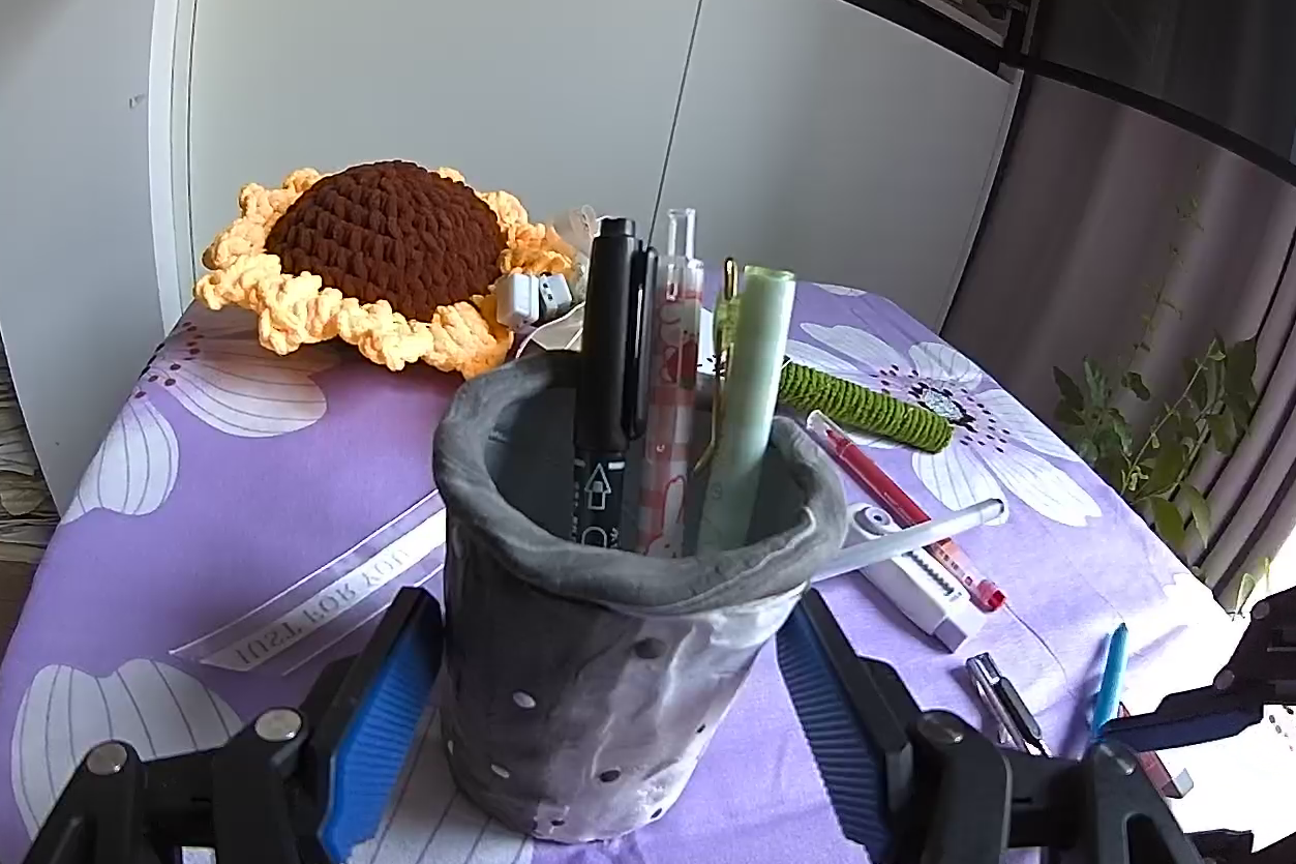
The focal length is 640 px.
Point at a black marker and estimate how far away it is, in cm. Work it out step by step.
Location: (609, 418)
Endpoints: (579, 381), (645, 384)
Apparent size = √((645 − 579)² + (384 − 381)²) = 66 px
Actual size ≈ 1.3 cm
Distance = focal length × actual size / apparent size = 640 × 1.3 / 66 = 12.6 cm
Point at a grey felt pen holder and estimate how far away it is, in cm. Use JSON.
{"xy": [598, 669], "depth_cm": 9.0}
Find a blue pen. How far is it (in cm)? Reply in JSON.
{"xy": [1120, 637], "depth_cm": 20.2}
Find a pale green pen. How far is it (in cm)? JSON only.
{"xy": [764, 296], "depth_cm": 10.8}
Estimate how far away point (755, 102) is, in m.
0.638
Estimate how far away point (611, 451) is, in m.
0.122
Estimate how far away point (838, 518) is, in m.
0.100
